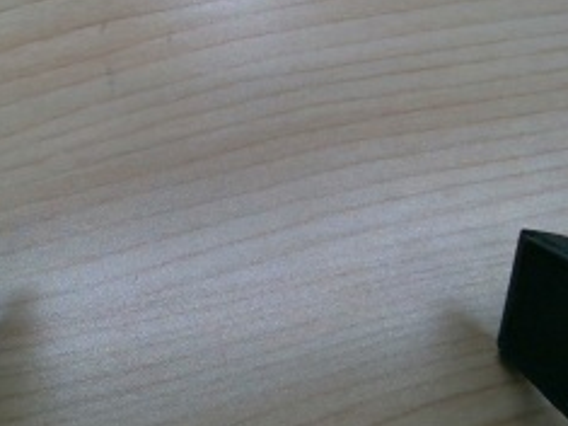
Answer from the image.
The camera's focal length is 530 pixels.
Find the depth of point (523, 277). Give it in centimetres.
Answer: 8.9 cm.
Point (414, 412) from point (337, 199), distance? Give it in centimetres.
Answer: 4.3 cm.
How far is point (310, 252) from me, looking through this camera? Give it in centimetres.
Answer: 10.7 cm.
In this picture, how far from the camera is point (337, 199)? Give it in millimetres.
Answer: 114 mm.
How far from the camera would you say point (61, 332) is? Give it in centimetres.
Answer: 9.2 cm.
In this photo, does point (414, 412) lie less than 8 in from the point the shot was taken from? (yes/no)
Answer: Yes.
